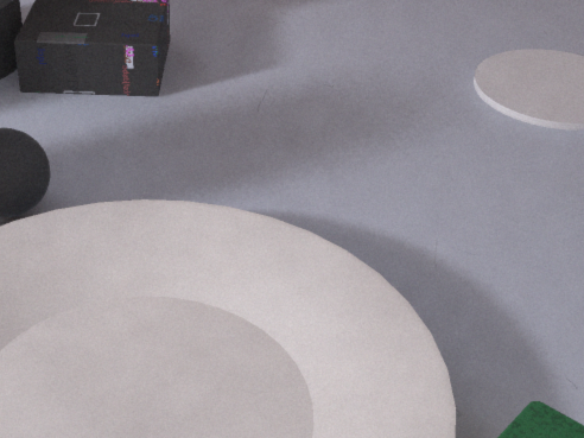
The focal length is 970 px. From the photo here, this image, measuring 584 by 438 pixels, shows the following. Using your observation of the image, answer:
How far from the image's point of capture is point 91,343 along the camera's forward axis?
1.191 feet

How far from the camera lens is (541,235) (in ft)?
1.46

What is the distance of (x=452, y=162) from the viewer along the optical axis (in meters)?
0.49

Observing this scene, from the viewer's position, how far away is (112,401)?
1.114 ft

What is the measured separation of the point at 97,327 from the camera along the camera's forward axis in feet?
1.22

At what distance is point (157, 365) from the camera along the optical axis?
0.36 m

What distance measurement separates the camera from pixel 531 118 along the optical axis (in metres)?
0.52

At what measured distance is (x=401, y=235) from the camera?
43.8cm
